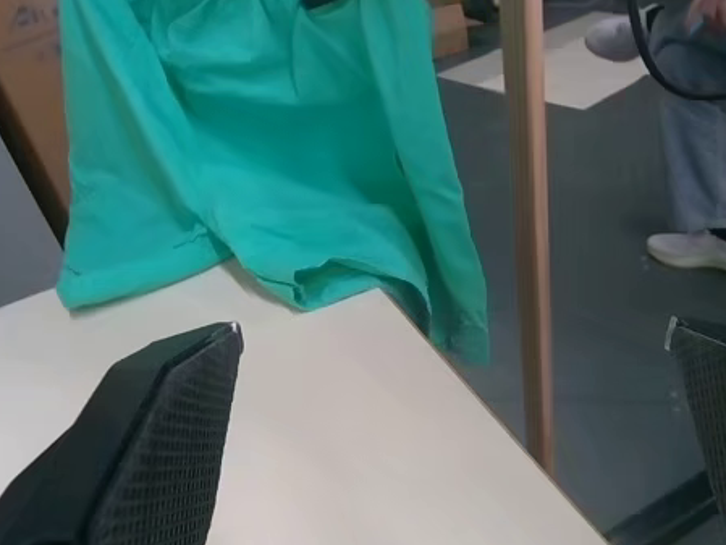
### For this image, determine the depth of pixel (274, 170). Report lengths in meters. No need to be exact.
~0.50m

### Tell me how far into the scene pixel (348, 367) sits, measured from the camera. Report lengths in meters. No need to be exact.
~0.34m

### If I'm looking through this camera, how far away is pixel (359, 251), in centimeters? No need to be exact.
~44cm

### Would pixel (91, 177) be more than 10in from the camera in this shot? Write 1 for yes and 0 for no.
1

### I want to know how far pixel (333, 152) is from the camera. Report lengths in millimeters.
~486mm

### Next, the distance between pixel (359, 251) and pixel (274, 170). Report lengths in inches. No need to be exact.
~4in

